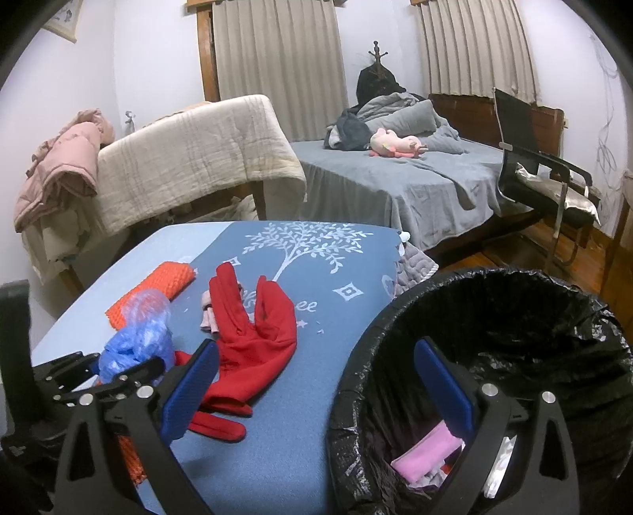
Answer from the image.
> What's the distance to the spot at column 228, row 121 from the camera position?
566 millimetres
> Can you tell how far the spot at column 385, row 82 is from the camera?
2212 millimetres
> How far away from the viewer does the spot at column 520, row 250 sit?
1085 millimetres
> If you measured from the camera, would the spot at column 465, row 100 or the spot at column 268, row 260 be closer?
the spot at column 268, row 260
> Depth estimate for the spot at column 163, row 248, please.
442 millimetres
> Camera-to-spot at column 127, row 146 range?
471 millimetres
